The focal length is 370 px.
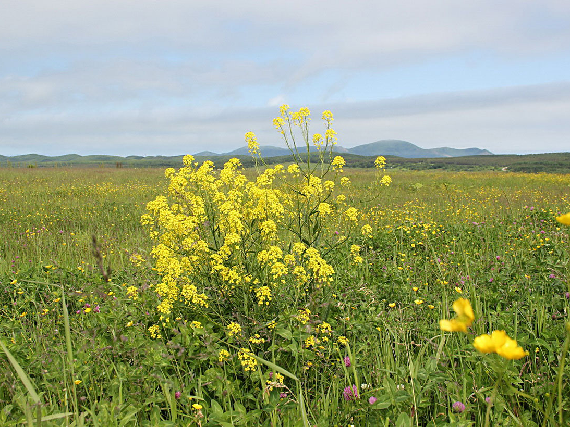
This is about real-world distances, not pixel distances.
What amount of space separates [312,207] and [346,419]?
1655 millimetres

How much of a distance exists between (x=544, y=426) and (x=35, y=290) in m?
4.07

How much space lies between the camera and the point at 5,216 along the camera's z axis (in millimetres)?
8272

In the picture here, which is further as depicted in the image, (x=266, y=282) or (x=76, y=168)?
(x=76, y=168)

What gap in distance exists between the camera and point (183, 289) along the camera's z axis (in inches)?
95.8

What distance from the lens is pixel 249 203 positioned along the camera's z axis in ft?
9.63

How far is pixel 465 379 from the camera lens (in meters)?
2.05

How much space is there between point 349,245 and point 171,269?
9.84 feet

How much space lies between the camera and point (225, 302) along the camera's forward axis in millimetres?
2748

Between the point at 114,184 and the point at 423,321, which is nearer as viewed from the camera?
the point at 423,321

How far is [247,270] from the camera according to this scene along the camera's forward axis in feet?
9.08

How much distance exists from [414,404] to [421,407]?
1.24 ft

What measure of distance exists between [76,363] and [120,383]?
364 mm

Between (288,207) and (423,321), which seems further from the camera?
(288,207)

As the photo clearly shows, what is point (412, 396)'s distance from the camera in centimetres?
188

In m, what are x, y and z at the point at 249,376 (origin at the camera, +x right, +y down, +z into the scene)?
(-0.23, 1.07, 2.42)

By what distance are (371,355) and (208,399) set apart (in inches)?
43.4

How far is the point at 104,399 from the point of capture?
2122 mm

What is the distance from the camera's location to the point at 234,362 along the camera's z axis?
94.4 inches

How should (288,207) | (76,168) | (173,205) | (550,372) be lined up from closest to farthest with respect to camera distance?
(550,372) < (173,205) < (288,207) < (76,168)

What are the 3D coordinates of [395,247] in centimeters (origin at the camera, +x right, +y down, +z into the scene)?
(137, 42, 463)

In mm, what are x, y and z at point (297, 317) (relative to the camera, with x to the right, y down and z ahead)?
(80, 674, 2394)

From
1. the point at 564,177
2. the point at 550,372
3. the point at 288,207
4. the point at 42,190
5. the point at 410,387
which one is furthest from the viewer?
the point at 564,177
